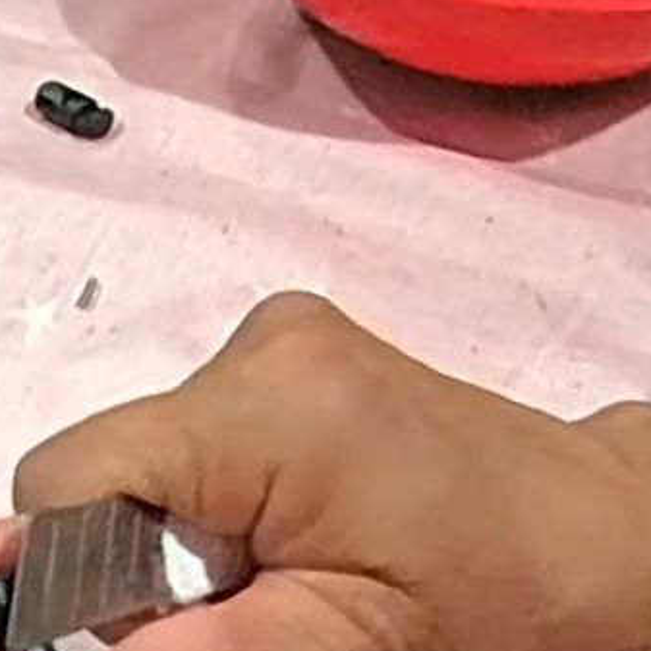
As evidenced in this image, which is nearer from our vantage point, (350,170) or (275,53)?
(350,170)

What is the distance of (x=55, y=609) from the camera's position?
210 millimetres

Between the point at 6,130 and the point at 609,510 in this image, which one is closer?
the point at 609,510

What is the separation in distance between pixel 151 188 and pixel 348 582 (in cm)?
24.6

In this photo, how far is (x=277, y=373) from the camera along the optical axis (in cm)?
23.6

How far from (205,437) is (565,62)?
0.28m

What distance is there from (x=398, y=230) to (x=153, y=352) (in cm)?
8.9

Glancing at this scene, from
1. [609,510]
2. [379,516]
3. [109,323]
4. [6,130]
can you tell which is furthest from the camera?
[6,130]

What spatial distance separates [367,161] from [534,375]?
9.7 cm

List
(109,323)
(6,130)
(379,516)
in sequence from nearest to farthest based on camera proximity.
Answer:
(379,516) < (109,323) < (6,130)

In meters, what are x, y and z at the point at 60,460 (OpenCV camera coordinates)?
(-0.043, 0.022, 0.237)

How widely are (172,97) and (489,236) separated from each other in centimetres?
12.1

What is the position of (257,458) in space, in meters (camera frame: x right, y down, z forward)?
(-0.011, 0.021, 0.228)

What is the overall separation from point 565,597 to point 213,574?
60mm

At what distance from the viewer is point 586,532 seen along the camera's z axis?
0.25 meters

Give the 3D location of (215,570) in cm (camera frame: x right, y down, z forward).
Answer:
(-1.8, 4.1, 24.3)

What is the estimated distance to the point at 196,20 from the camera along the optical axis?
0.53 m

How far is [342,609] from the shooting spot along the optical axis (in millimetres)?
230

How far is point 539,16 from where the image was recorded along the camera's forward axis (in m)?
0.43

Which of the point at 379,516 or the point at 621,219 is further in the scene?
the point at 621,219

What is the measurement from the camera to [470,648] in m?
0.24

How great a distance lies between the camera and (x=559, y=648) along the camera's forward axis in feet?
0.82

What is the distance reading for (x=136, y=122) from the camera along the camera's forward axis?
1.574ft
